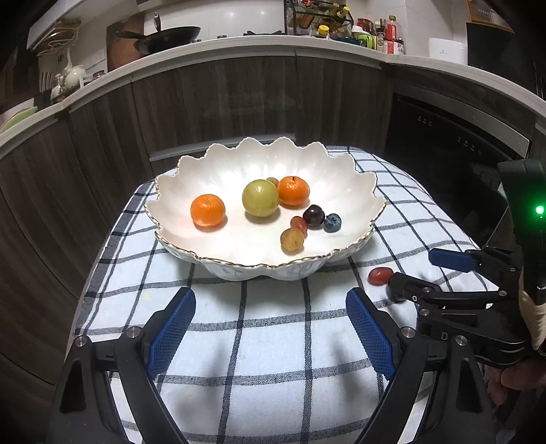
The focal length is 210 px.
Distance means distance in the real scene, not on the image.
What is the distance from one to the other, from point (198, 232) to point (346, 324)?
0.197m

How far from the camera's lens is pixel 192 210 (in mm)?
241

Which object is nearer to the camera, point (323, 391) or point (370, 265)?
point (323, 391)

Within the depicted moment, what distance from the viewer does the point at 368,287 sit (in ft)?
0.642

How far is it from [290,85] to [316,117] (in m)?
0.161

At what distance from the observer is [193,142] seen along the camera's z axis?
2.269ft

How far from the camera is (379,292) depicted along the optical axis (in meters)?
0.189

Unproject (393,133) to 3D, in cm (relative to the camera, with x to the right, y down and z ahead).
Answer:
(49.7, -40.1, 66.7)

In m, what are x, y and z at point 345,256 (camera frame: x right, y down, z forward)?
(0.066, 0.021, 0.176)

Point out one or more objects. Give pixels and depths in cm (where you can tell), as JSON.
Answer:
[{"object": "white scalloped bowl", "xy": [355, 191], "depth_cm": 26.0}, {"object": "dark appliance", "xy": [444, 143]}, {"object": "green fruit", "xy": [260, 198], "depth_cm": 24.5}, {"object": "red grape", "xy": [379, 276], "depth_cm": 19.1}]

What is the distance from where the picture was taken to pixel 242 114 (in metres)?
0.654

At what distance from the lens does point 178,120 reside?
62.1 centimetres

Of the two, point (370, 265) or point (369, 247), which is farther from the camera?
point (369, 247)

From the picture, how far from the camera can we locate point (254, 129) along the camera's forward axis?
2.301 ft

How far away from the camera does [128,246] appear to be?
243 millimetres

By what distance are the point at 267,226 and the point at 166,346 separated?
7.97 inches

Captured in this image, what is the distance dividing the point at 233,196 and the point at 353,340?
0.836 feet

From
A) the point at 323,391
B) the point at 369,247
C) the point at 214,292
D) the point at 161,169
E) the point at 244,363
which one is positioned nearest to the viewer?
the point at 323,391
